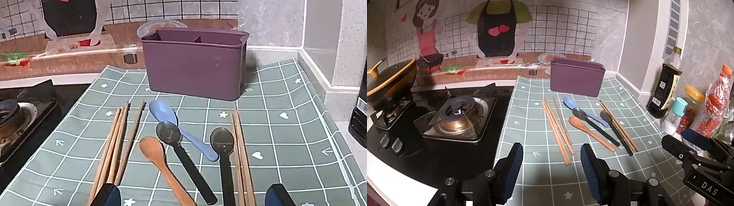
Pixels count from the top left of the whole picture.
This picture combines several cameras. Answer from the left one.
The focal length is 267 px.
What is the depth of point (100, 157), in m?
0.356
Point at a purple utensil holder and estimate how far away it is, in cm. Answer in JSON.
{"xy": [196, 64], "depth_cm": 45.2}
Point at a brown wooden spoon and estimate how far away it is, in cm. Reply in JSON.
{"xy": [168, 175], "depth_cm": 31.4}
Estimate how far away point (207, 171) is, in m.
0.326
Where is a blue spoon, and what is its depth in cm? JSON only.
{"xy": [164, 112], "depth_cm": 42.1}
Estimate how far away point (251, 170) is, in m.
0.320
